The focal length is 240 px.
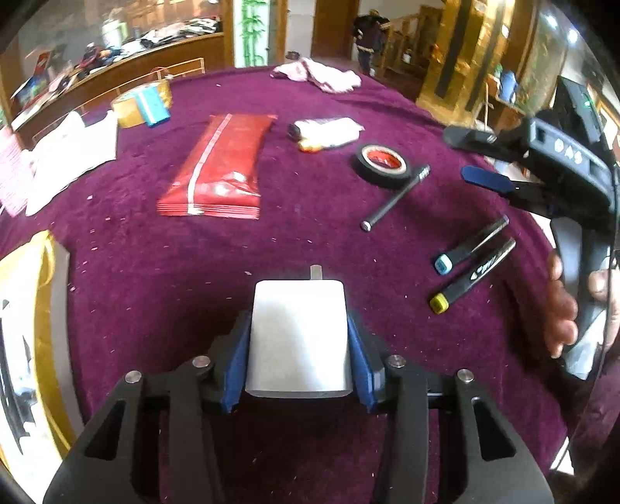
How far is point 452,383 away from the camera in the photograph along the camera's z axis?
61mm

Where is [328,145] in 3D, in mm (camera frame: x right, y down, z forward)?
(33, -119, 239)

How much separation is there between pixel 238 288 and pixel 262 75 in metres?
0.50

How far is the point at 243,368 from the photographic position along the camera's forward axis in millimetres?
86

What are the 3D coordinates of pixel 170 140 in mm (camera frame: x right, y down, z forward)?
(-163, -145, 248)

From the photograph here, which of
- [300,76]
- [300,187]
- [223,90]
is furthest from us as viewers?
[300,76]

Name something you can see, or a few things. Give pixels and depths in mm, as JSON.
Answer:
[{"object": "white charger", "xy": [298, 337], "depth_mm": 95}, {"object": "black pen", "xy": [395, 197], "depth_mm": 201}, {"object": "purple cloth", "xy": [154, 271], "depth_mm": 152}, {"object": "tape roll", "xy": [382, 161], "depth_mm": 233}]

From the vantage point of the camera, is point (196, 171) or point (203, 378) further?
point (196, 171)

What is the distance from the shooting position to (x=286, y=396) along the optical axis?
8.7cm

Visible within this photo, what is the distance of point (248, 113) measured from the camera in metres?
0.29

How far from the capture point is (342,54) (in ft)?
10.94

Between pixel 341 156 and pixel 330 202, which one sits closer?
pixel 330 202

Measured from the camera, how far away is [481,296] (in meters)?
0.16

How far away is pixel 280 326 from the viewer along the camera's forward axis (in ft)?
0.32

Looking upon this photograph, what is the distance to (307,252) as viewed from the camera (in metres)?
0.17

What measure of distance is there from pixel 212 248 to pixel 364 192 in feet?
0.46

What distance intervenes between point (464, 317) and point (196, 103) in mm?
463

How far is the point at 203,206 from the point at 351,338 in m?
0.15
